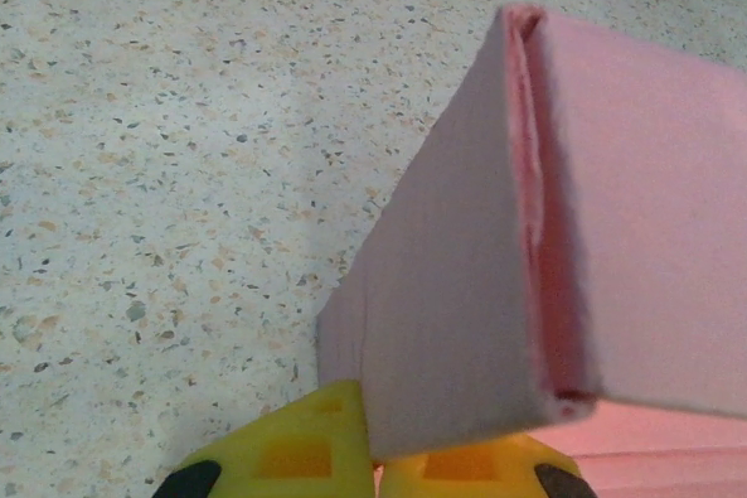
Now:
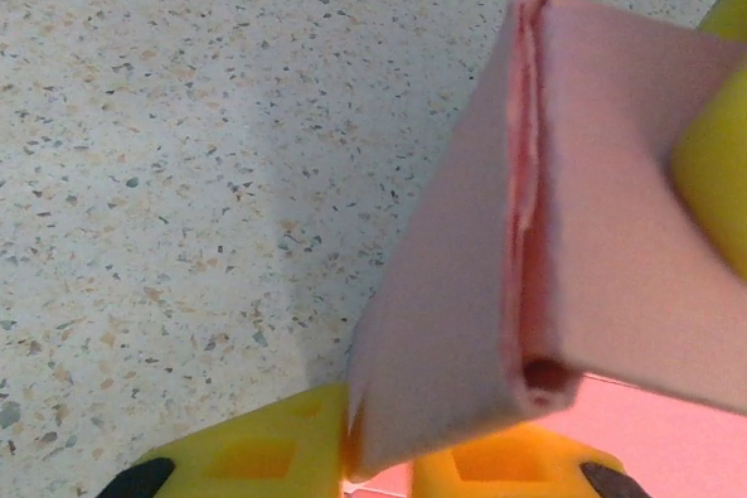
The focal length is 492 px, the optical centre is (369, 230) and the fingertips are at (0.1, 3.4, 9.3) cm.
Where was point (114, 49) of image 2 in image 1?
[230, 27]
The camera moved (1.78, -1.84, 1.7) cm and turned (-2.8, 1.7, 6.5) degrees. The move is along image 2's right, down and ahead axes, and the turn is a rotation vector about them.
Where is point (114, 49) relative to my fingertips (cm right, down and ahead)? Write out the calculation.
Same point in image 1: (230, 27)
Lens distortion: small
Without the rotation = (230, 27) rotated by (2.8, -1.7, -6.5) degrees = (187, 15)
Parallax in x = 187 - 114 = 73 px
Pixels from centre = 187 - 369 = -182 px
Depth = (focal length * move right - pixels from centre * move ahead) / parallax = (492 * 1.78 - (-182) * 1.7) / 73 = (875.76 - (-309.4)) / 73 = 1185.16 / 73 = 16.2 cm
Right of the camera = (x - centre x) * depth / focal length = (114 - 369) * 16.2 / 492 = -8.4 cm
Down from the camera = (y - centre y) * depth / focal length = (49 - 230) * 16.2 / 492 = -6.0 cm
From the fingertips = (right, down, depth) - fingertips = (-8.4, -6.0, 16.2) - (0.1, 3.4, 9.3) = (-8.5, -9.4, 6.9) cm
Would the fingertips close on that exact spot? no
